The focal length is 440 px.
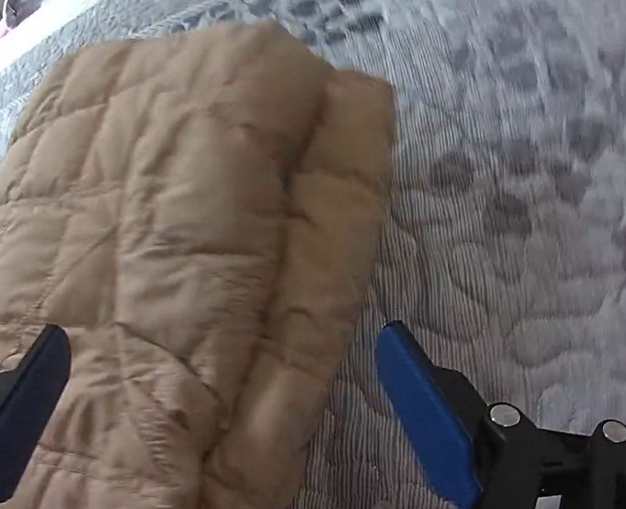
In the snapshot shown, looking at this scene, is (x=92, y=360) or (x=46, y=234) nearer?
(x=92, y=360)

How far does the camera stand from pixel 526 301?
0.16 m

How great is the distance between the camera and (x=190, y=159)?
0.477ft

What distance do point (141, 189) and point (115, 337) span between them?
5.7cm

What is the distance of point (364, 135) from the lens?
0.16 m

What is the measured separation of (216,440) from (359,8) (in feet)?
0.89

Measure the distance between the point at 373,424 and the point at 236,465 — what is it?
0.06 meters

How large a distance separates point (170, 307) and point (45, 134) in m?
0.14

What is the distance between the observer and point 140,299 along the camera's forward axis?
141 mm

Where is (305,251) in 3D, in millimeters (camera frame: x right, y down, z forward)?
(-2, -1, 149)

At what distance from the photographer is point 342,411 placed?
0.17 metres

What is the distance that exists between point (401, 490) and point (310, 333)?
76 mm

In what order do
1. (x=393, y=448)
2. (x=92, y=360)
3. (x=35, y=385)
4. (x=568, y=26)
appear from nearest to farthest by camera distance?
(x=35, y=385)
(x=92, y=360)
(x=393, y=448)
(x=568, y=26)

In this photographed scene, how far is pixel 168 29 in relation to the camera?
1.148 ft

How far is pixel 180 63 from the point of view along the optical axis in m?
0.17

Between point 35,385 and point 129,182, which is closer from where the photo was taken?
point 35,385

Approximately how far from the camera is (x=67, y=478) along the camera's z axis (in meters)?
0.12

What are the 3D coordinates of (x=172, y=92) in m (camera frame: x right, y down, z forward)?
(-0.056, -0.066, 0.163)

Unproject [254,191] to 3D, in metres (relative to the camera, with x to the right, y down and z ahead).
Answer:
(-0.019, -0.021, 0.142)

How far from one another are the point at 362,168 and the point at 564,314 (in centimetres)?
10.0

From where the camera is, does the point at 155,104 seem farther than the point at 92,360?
Yes

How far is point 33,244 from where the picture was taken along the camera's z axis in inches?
6.50

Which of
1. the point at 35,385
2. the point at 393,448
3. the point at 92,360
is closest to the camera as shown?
the point at 35,385
